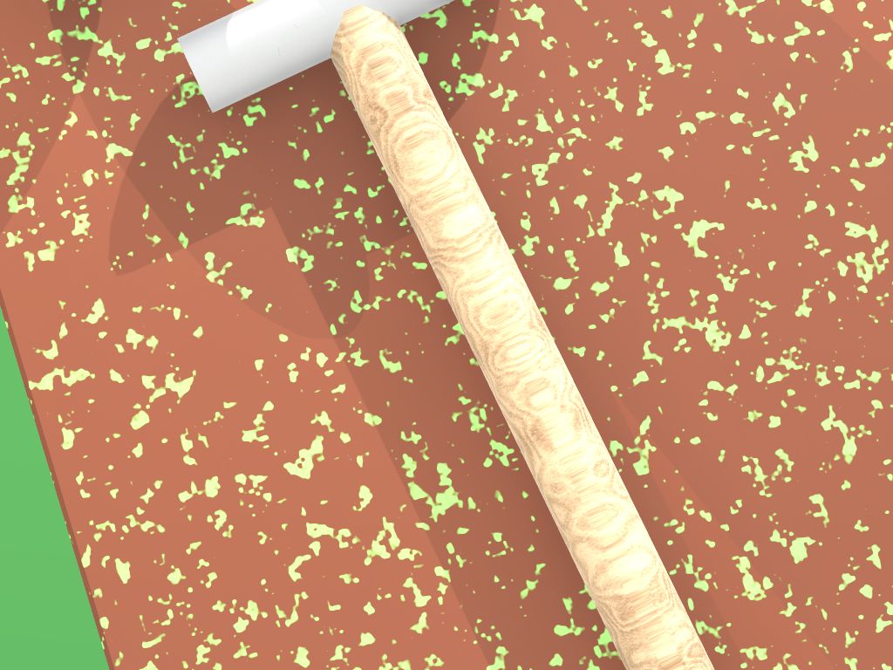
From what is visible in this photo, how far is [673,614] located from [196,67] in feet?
0.75

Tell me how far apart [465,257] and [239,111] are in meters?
0.10

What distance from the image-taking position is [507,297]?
0.64 metres

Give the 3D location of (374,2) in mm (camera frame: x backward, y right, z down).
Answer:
(-646, -23, -107)

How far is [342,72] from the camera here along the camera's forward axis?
25.63 inches

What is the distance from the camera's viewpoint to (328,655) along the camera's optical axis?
64.6 cm

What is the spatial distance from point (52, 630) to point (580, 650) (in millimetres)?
977

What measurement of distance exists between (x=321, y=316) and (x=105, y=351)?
0.07 meters

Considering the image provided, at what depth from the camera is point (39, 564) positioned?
155.7cm

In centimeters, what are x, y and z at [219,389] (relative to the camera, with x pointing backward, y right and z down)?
(-65.6, -7.4, 1.8)

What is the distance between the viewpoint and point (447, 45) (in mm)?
670

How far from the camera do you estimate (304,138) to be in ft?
2.19

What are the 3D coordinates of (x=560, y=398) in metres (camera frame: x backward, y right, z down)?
(-0.631, 0.036, 0.020)

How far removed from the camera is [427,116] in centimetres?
64.3

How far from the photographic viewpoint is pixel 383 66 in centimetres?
64.3

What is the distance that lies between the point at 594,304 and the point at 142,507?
0.16 metres

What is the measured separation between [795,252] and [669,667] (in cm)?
14.4

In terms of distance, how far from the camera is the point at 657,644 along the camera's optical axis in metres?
0.62
